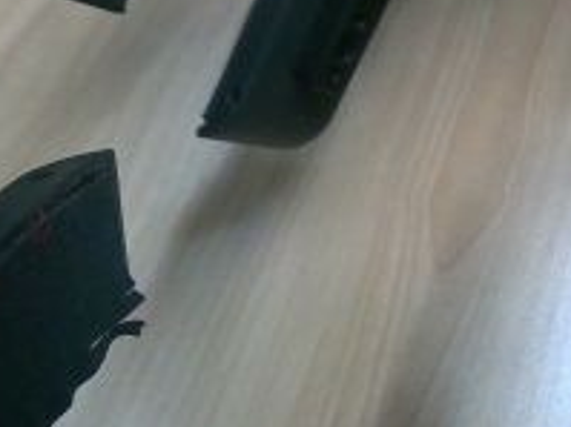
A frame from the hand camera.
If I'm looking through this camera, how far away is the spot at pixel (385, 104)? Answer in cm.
22
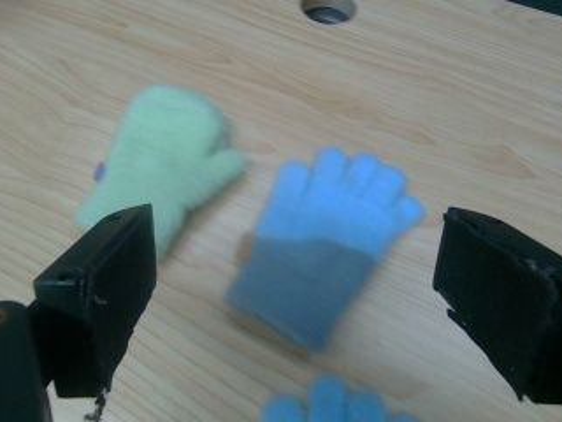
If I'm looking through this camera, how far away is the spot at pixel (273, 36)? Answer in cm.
32
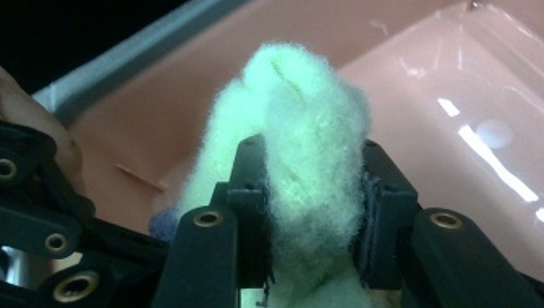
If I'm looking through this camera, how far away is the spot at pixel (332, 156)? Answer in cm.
8
